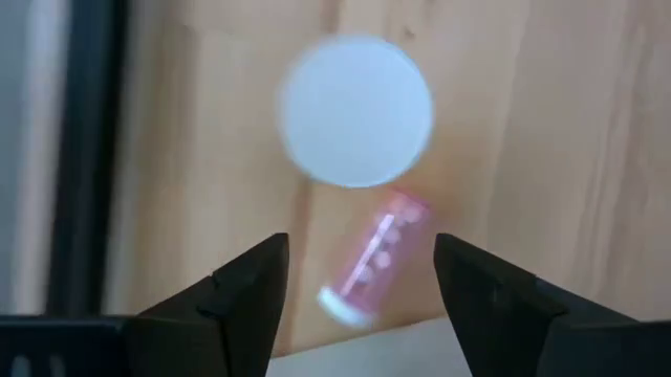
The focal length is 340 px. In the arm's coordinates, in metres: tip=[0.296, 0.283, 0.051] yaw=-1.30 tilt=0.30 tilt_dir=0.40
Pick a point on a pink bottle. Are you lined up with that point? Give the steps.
Pink bottle: pixel (374, 257)
Where the gripper would land: (363, 223)
Offset right in the image ≈ 0.006 m
Offset up in the image ≈ -0.017 m
Image right, in the arm's axes = (cos(yaw), sin(yaw)) = (cos(-1.30), sin(-1.30)) = (0.267, -0.964)
Image up, in the arm's axes = (-sin(yaw), cos(yaw)) = (0.964, 0.267)
Move = offset right × image right + offset up × image up = 0.006 × (0.267, -0.964) + (-0.017) × (0.964, 0.267) = (-0.015, -0.010) m
Target = tip + move = (0.296, 0.283) + (-0.015, -0.010) = (0.281, 0.273) m
Distance to move = √((-0.015)² + (-0.010)²) = 0.018 m
Lined up (within 0.02 m)? 0.018 < 0.02, so yes
